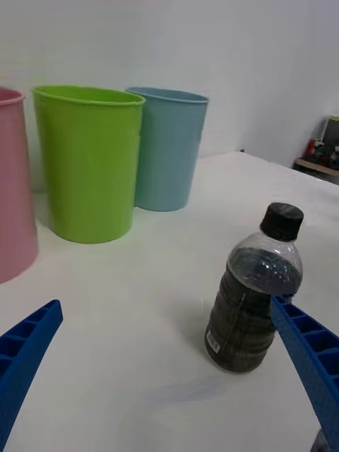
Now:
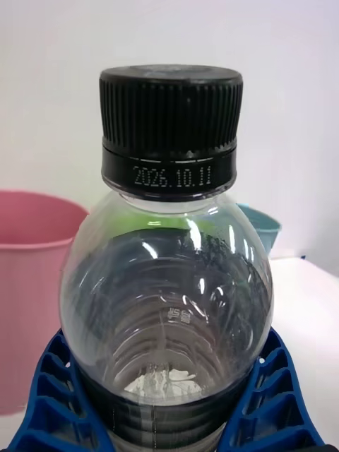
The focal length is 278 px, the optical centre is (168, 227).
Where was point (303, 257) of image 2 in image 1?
[242, 150]
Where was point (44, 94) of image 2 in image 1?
out of view
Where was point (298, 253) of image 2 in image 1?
[237, 147]
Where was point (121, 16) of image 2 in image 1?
out of view
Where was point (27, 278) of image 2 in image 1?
out of view
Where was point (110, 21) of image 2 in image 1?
out of view
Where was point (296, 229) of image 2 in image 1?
[232, 121]
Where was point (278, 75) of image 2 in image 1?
out of view
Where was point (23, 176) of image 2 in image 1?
out of view
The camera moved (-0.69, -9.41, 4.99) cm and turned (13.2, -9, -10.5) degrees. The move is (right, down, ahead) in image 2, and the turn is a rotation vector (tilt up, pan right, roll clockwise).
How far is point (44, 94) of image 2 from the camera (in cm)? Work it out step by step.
In image 1: out of view, so can't triangulate
Depth ≈ 42.4 cm
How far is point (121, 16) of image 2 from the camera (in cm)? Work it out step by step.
In image 1: out of view, so can't triangulate
Depth ≈ 43.7 cm
